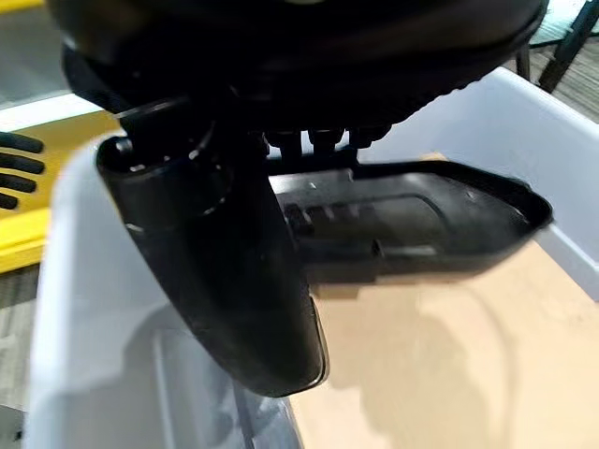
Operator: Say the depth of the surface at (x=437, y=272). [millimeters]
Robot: 103 mm
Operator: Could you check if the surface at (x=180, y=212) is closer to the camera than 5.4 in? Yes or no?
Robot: yes
